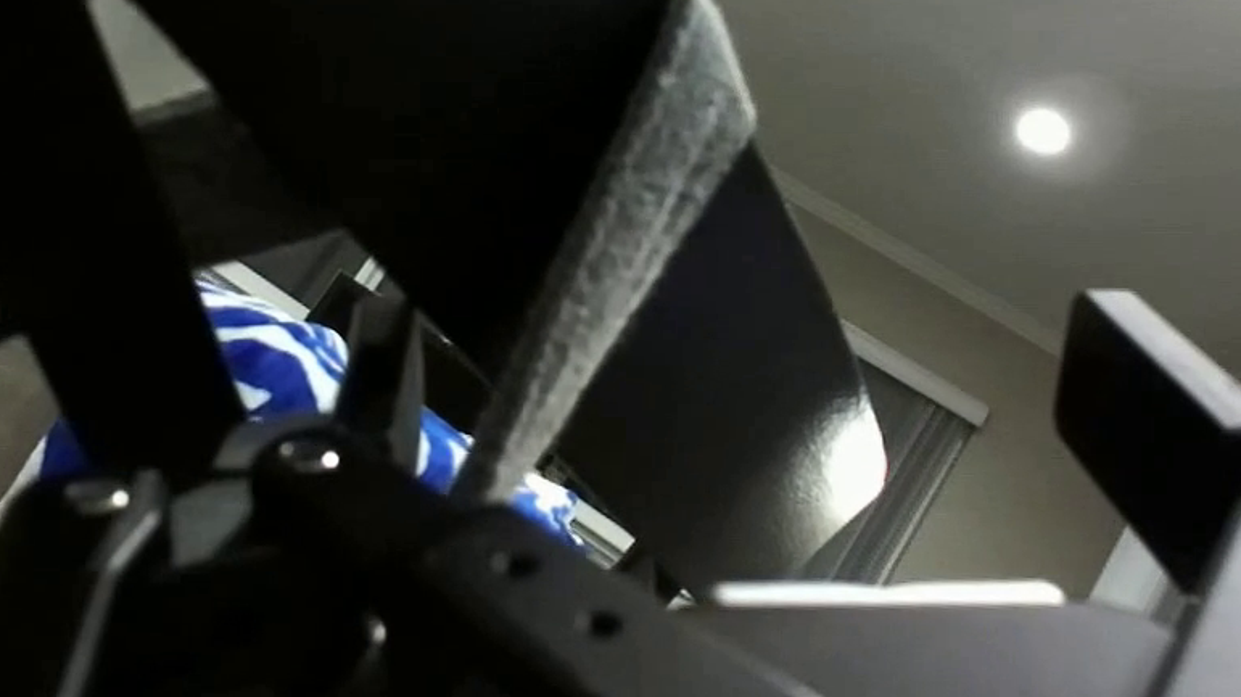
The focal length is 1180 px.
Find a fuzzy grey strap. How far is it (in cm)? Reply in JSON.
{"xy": [636, 210], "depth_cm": 15.5}
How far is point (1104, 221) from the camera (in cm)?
365.9
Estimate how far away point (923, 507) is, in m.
4.347
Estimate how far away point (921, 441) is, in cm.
443.5
